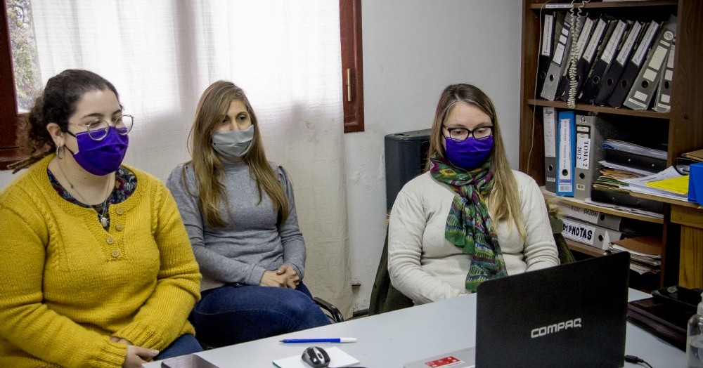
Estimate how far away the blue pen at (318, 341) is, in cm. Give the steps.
Opposite edges: (279, 341), (357, 340)
Real span across the line of sight ≈ 17.2 cm
Apparent span = √((357 − 279)² + (341 − 340)²) = 78 px
Focal length ≈ 690 px
Depth = focal length × real span ÷ apparent span = 690 × 17.2 ÷ 78 = 152.2 cm
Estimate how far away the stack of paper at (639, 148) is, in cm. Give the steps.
Opposite edges: (603, 142), (667, 155)
Real span across the line of sight ≈ 27.4 cm
Apparent span = √((667 − 603)² + (155 − 142)²) = 65 px
Depth = focal length × real span ÷ apparent span = 690 × 27.4 ÷ 65 = 290.9 cm
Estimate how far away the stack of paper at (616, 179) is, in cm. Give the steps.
Opposite edges: (598, 171), (639, 177)
Real span across the line of sight ≈ 18.0 cm
Apparent span = √((639 − 598)² + (177 − 171)²) = 41 px
Depth = focal length × real span ÷ apparent span = 690 × 18.0 ÷ 41 = 302.9 cm
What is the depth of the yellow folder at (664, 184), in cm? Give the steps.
Opposite edges: (646, 185), (689, 182)
Real span across the line of sight ≈ 15.8 cm
Apparent span = √((689 − 646)² + (185 − 182)²) = 43 px
Depth = focal length × real span ÷ apparent span = 690 × 15.8 ÷ 43 = 253.5 cm
